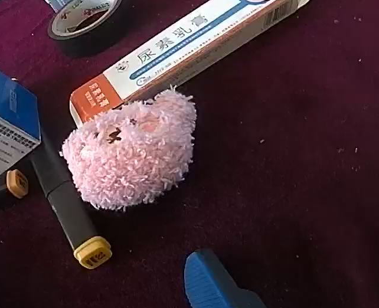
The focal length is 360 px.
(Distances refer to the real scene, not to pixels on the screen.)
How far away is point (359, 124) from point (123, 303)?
4.49 inches

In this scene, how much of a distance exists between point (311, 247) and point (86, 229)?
3.24 inches

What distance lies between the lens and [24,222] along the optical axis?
0.157 m

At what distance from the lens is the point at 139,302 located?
0.399 ft

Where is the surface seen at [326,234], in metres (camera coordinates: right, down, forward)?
(0.049, 0.026, 0.117)

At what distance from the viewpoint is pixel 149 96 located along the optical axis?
6.38 inches

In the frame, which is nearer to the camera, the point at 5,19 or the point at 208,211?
the point at 208,211

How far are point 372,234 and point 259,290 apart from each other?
4.4cm

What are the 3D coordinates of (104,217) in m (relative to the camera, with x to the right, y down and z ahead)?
(-0.035, 0.026, 0.146)

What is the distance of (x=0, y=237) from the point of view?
0.155 m

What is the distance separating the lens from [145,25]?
0.218 metres

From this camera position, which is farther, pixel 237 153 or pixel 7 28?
pixel 7 28

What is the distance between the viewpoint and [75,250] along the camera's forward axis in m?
0.128

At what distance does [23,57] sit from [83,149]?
157 millimetres

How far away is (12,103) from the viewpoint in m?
0.154

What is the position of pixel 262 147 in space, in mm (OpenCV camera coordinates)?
(30, -3, 145)

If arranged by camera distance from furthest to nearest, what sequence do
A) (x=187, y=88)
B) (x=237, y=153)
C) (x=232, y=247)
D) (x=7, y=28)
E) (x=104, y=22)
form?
(x=7, y=28)
(x=104, y=22)
(x=187, y=88)
(x=237, y=153)
(x=232, y=247)

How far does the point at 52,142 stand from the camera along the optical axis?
16.7 cm

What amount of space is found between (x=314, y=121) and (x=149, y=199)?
0.244 ft

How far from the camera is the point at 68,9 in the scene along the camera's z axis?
0.768 feet

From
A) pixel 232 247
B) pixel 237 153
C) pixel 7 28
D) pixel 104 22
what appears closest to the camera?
pixel 232 247

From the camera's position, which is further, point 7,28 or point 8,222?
point 7,28
